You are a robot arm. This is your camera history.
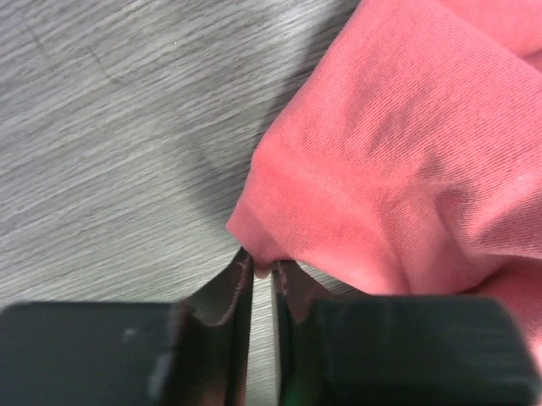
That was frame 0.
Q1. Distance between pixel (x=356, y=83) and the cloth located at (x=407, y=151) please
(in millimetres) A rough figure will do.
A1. ~28 mm

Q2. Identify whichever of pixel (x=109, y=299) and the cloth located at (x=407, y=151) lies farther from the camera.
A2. pixel (x=109, y=299)

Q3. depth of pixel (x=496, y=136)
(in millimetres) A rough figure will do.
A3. ~103 mm

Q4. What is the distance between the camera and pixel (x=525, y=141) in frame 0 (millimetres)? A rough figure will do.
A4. ~102 mm

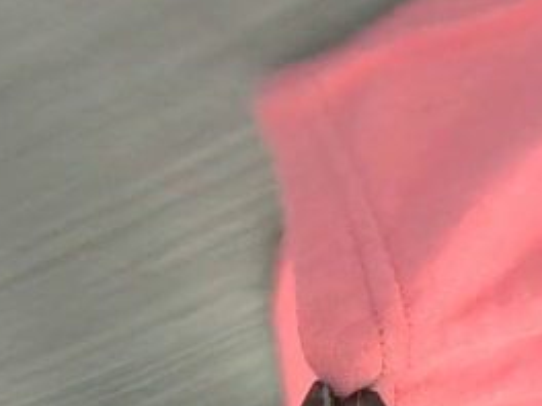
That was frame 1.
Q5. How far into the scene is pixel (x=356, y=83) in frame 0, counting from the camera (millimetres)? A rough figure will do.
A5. ~107 mm

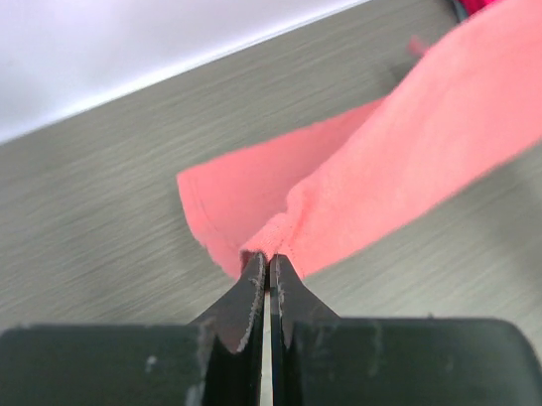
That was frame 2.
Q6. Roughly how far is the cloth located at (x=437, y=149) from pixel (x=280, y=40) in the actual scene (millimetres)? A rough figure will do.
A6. ~505 mm

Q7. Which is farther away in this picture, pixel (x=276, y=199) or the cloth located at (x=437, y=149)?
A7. pixel (x=276, y=199)

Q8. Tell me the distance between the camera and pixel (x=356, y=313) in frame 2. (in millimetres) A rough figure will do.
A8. ~524 mm

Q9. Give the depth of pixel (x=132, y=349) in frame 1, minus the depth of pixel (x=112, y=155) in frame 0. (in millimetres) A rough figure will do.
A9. 277 mm

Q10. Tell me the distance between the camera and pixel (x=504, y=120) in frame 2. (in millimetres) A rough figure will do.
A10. ~285 mm

